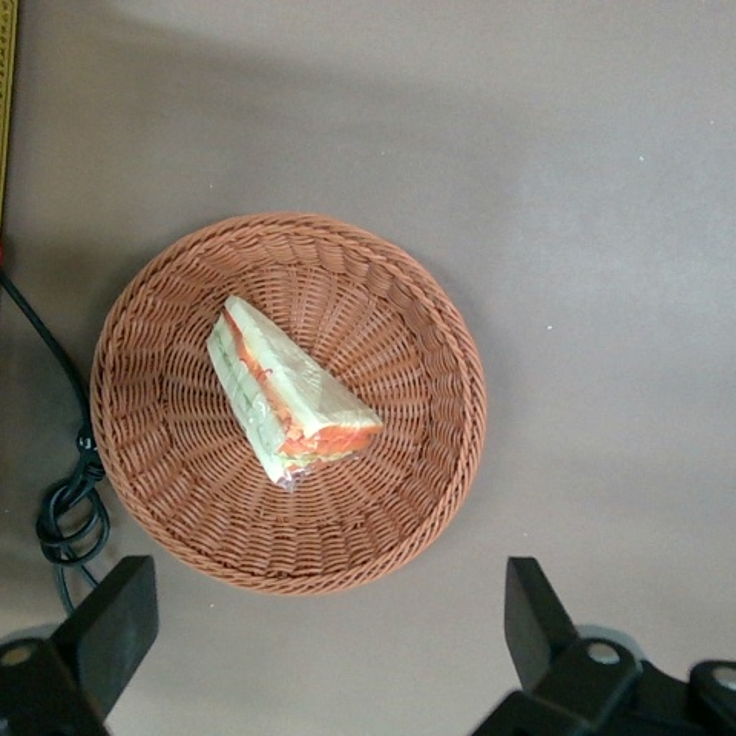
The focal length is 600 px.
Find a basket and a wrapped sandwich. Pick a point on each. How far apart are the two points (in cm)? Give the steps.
Basket: at (407, 508), depth ≈ 47.5 cm
Wrapped sandwich: at (287, 393), depth ≈ 37.9 cm
Difference in the image plane ≈ 12.4 cm
Depth difference = 47.5 − 37.9 = 9.6 cm
Total distance = √(difference in the image plane² + depth difference²) = √(12.4² + 9.6²) = 15.7 cm
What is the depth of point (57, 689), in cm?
9.5
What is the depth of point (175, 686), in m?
0.557
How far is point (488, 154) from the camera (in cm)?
44.6
